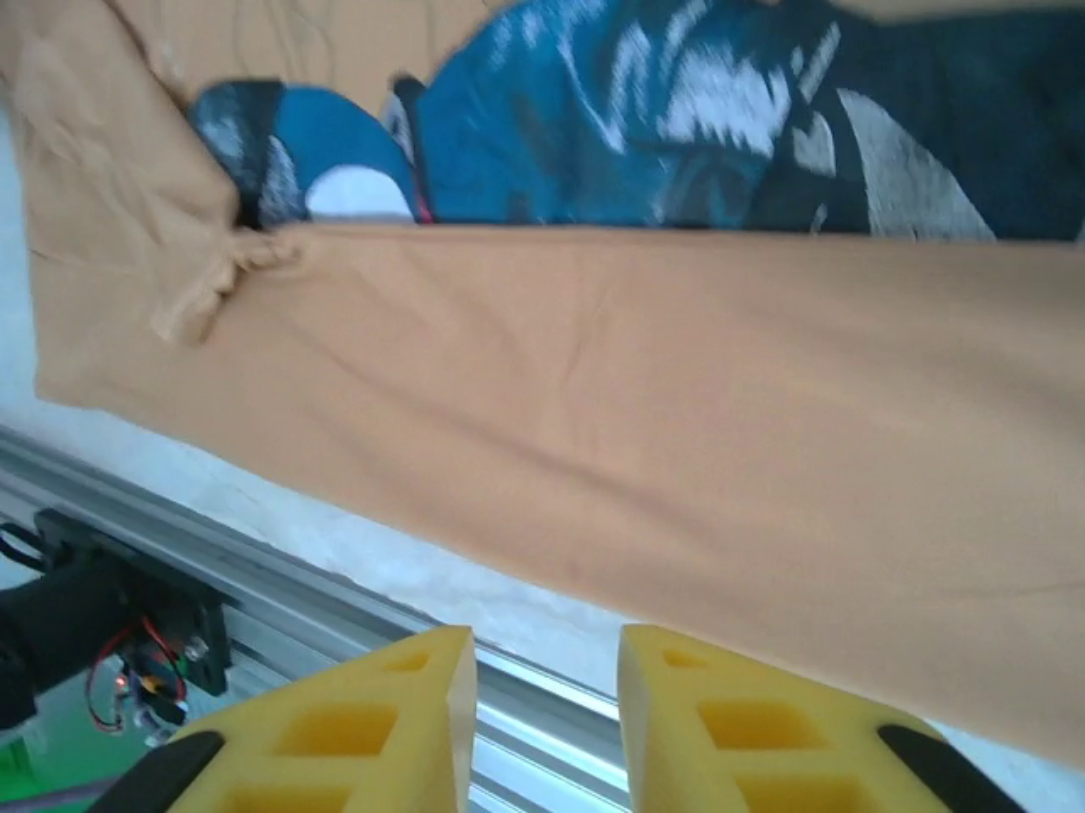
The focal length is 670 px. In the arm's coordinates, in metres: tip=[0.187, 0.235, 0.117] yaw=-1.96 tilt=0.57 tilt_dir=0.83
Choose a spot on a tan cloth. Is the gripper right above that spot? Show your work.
Tan cloth: at (792, 449)
Where the gripper would land: (745, 445)
Offset right in the image ≈ 0.012 m
Offset up in the image ≈ 0.000 m
Image right, in the arm's axes = (cos(yaw), sin(yaw)) = (cos(-1.96), sin(-1.96)) = (-0.379, -0.925)
Image up, in the arm's axes = (-sin(yaw), cos(yaw)) = (0.925, -0.379)
Move = offset right × image right + offset up × image up = 0.012 × (-0.379, -0.925) + 0.000 × (0.925, -0.379) = (-0.005, -0.011) m
Target = tip + move = (0.187, 0.235) + (-0.005, -0.011) = (0.182, 0.224) m
Distance to move = √((-0.005)² + (-0.011)²) = 0.012 m
Lined up (within 0.02 m)? 0.012 < 0.02, so yes
